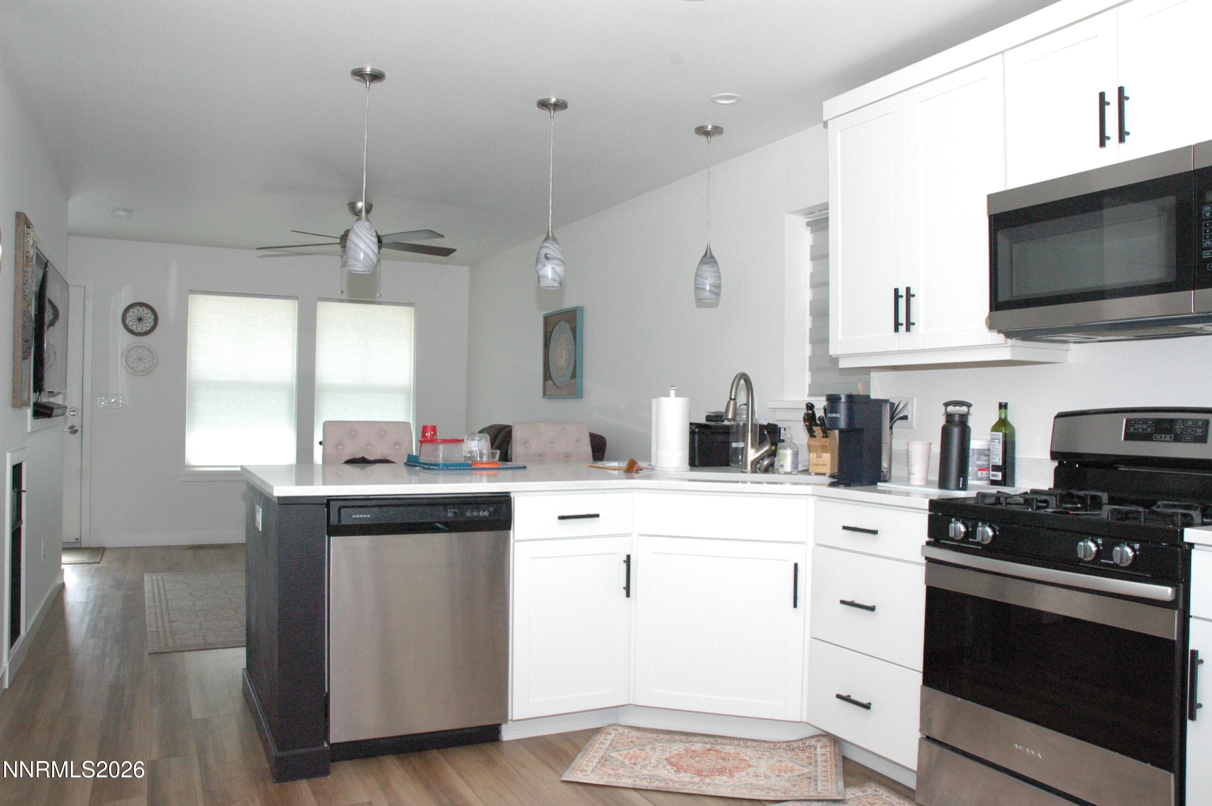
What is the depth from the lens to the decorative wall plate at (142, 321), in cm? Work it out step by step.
Edge pixels: (121, 319), (159, 319)
Physical size across the line of sight ~ 30.0 cm
Size in pixels = 159 - 121 = 38 px
Focal length ~ 910 px
Distance = focal length * physical size / size in pixels = 910 * 30.0 / 38 = 718.4 cm
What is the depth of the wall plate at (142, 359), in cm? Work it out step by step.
Edge pixels: (122, 357), (158, 357)
Physical size across the line of sight ~ 28.6 cm
Size in pixels = 158 - 122 = 36 px
Distance = focal length * physical size / size in pixels = 910 * 28.6 / 36 = 722.9 cm
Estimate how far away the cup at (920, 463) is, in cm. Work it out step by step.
Edge pixels: (919, 440), (919, 485)
Physical size across the line of sight ~ 15.2 cm
Size in pixels = 485 - 440 = 45 px
Distance = focal length * physical size / size in pixels = 910 * 15.2 / 45 = 307.4 cm
